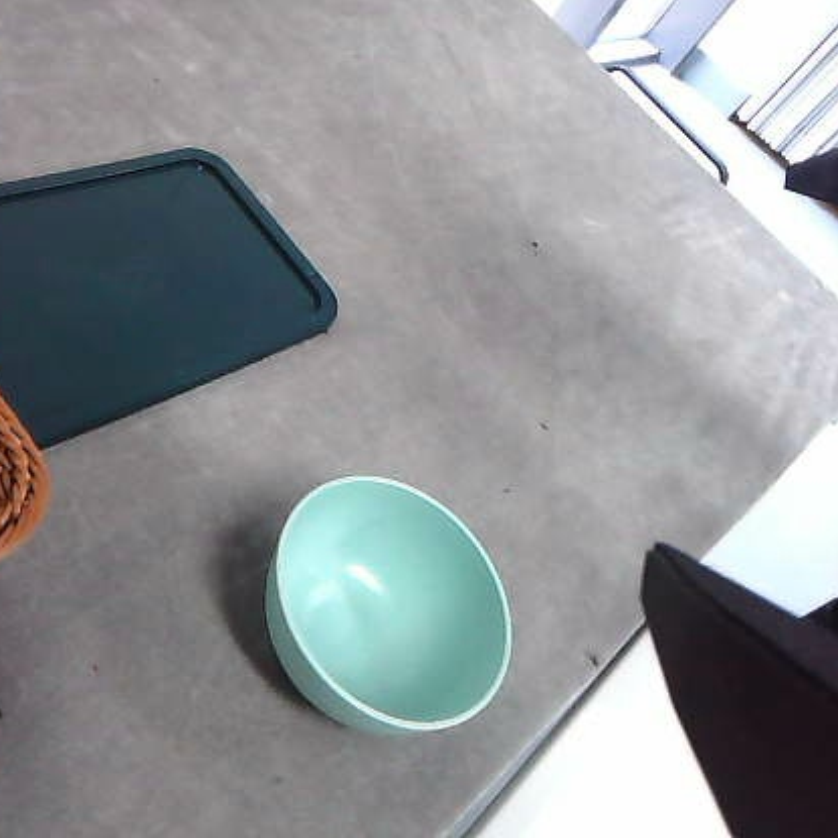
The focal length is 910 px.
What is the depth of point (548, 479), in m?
0.587
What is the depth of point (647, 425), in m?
0.670
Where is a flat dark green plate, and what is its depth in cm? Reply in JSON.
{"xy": [93, 283], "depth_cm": 52.1}
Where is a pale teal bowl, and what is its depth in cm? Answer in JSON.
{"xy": [388, 606], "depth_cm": 46.3}
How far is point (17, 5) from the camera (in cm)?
65.4
